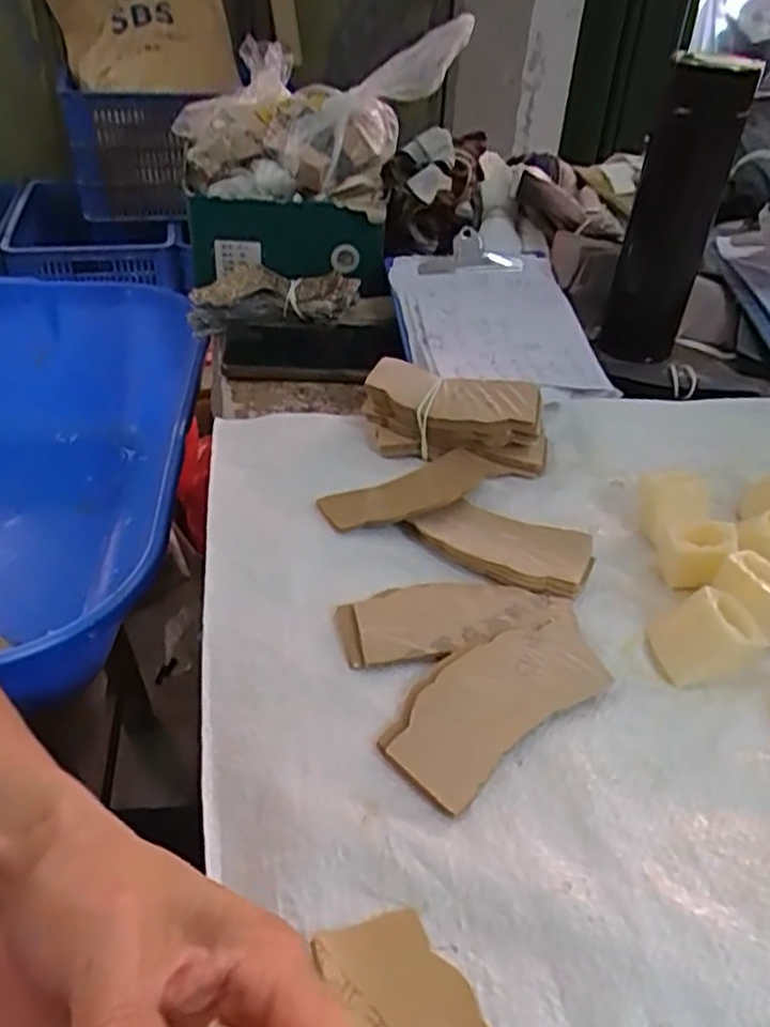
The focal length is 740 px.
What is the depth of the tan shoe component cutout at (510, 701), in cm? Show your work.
Endpoints: (401, 772), (577, 622)
True size ≈ 10.6 cm
Apparent size = √((577 − 401)² + (772 − 622)²) = 231 px
Distance = focal length × true size ÷ apparent size = 740 × 10.6 ÷ 231 = 34.0 cm
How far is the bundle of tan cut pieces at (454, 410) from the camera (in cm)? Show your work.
Endpoints: (363, 406), (544, 431)
True size ≈ 12.3 cm
Apparent size = √((544 − 363)² + (431 − 406)²) = 183 px
Distance = focal length × true size ÷ apparent size = 740 × 12.3 ÷ 183 = 49.7 cm
